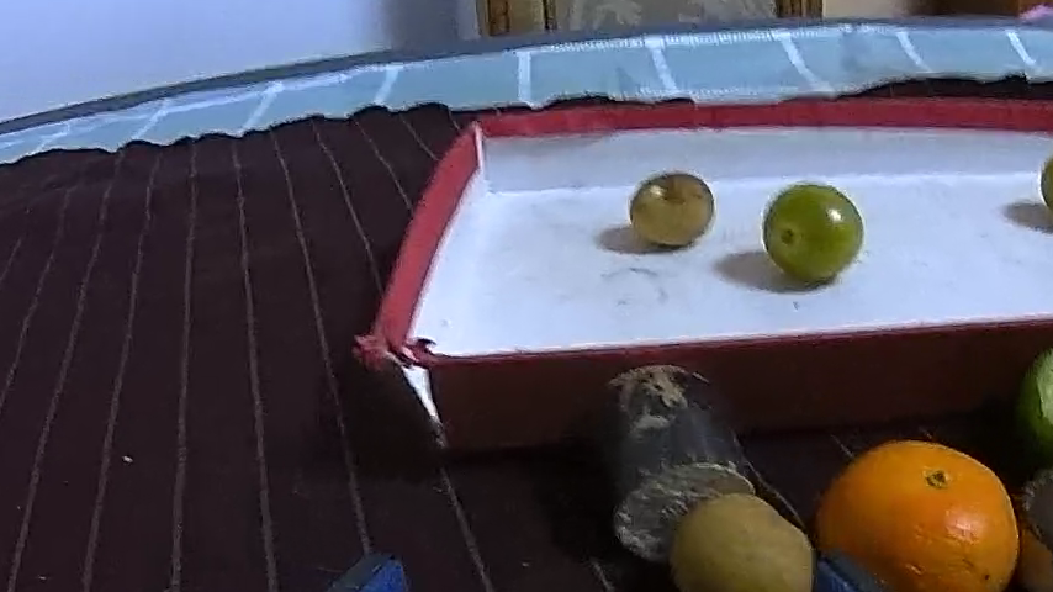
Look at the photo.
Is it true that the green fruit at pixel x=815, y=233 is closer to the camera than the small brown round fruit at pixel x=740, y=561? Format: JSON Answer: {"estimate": "no"}
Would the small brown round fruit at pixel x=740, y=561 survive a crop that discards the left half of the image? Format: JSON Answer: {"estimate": "yes"}
